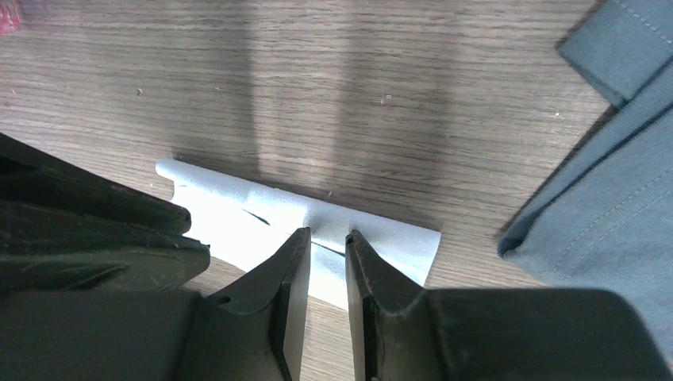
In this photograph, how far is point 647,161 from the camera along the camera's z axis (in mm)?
100

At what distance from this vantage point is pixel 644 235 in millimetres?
112

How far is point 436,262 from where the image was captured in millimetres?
149

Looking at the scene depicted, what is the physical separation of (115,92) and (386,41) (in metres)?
0.135

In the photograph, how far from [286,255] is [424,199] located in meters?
0.060

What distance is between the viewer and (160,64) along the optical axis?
150 mm

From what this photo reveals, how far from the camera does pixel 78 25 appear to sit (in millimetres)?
156

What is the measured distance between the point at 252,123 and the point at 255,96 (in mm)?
12

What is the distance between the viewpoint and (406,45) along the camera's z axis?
0.371 feet

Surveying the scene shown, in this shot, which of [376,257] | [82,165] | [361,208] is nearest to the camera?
[376,257]

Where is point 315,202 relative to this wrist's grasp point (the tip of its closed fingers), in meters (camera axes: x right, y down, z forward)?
(-0.004, -0.015, 0.004)

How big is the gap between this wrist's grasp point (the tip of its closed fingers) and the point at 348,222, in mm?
12

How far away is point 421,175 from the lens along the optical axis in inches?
5.22

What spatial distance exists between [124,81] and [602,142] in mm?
194

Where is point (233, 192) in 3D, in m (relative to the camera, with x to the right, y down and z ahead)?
(-0.046, -0.001, 0.161)

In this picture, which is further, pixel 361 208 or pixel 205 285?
pixel 205 285

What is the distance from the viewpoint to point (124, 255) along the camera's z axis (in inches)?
3.98

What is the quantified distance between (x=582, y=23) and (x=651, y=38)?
0.053ft

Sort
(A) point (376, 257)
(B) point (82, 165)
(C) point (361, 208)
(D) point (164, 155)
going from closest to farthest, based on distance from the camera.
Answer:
(A) point (376, 257)
(C) point (361, 208)
(D) point (164, 155)
(B) point (82, 165)

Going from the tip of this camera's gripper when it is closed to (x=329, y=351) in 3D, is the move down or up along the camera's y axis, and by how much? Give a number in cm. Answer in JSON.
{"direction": "down", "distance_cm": 7.5}

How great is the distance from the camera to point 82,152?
197 mm

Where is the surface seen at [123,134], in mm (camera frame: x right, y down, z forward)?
(-110, -32, 179)

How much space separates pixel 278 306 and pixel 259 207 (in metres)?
0.094

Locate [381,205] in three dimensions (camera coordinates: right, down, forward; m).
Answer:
(0.021, 0.004, 0.145)

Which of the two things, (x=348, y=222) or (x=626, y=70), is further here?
(x=348, y=222)

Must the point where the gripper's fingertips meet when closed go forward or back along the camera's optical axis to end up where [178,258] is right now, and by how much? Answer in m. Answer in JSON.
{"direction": "back", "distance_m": 0.028}

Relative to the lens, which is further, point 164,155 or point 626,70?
point 164,155
